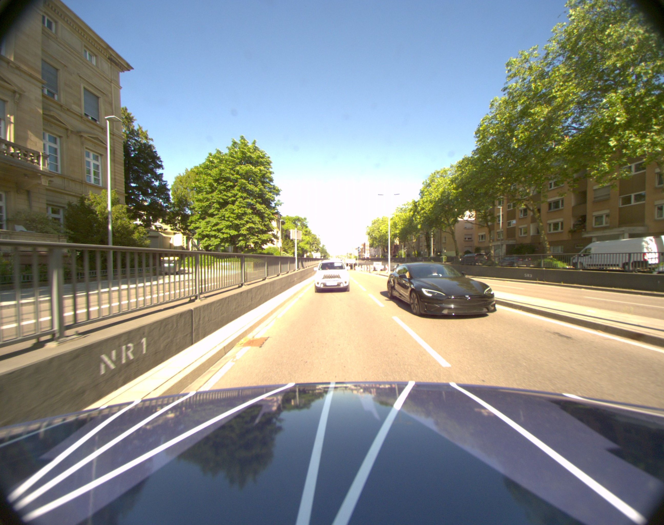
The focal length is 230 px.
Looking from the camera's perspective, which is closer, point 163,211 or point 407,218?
point 163,211

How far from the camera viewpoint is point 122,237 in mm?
14283

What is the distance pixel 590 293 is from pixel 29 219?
27.9m

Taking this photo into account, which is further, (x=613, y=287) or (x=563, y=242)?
(x=563, y=242)

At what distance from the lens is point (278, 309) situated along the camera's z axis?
795cm

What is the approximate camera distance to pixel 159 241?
1442 inches

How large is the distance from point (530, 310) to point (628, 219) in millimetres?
27698

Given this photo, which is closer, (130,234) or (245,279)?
(245,279)

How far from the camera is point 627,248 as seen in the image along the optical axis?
1712cm

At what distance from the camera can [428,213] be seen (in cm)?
4042

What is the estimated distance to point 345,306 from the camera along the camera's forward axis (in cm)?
883

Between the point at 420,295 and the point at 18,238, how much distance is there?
1628 centimetres

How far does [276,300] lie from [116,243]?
36.9ft

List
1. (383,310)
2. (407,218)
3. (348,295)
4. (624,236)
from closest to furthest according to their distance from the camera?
(383,310) → (348,295) → (624,236) → (407,218)

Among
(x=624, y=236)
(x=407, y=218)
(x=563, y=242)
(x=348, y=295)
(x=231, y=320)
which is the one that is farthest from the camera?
(x=407, y=218)

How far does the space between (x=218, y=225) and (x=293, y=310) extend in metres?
23.8

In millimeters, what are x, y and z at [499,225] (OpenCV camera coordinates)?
(28056, -6694, 39276)

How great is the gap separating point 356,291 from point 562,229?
34.8m

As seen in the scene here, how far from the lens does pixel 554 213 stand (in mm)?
29385

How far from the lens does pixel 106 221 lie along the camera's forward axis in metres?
14.7

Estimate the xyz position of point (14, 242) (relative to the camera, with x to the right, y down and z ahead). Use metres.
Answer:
(-13.37, -0.94, 9.78)

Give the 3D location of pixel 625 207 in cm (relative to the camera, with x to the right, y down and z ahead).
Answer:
(2780, -549, 2221)

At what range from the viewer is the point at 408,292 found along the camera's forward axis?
691 cm
